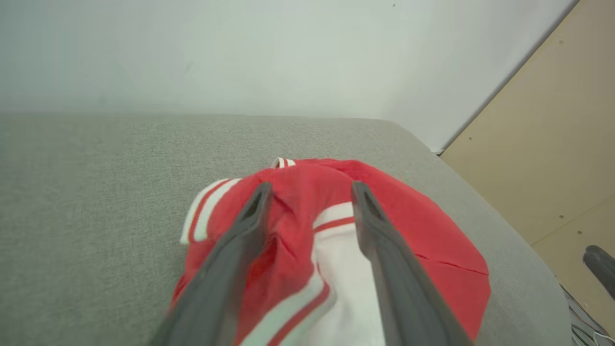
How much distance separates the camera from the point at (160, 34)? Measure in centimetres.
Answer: 34.6 centimetres.
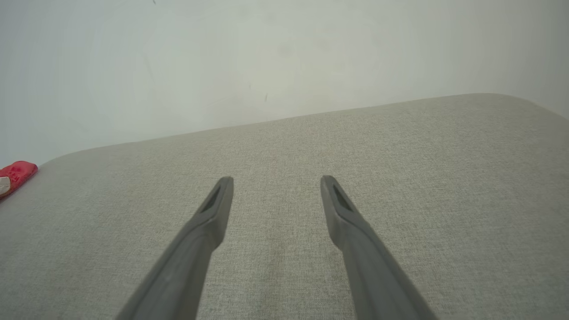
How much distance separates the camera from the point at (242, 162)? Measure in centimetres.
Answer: 30.2 centimetres.
